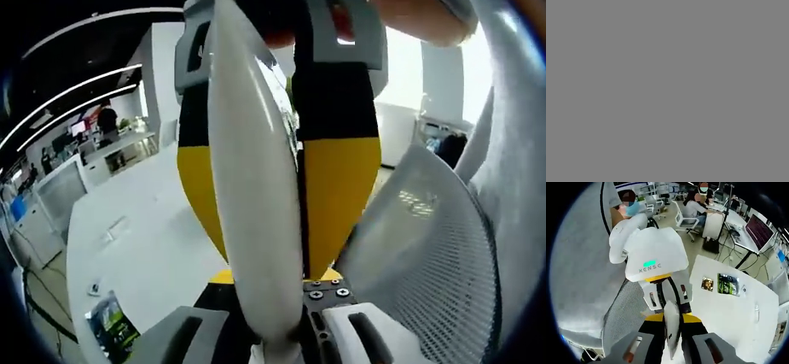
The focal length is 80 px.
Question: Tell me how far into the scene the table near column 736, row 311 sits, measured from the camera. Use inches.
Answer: 11.3 inches

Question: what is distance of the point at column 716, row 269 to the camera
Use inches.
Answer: 15.9 inches

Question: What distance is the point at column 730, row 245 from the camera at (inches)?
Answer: 58.5 inches

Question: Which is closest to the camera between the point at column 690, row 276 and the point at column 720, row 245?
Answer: the point at column 690, row 276

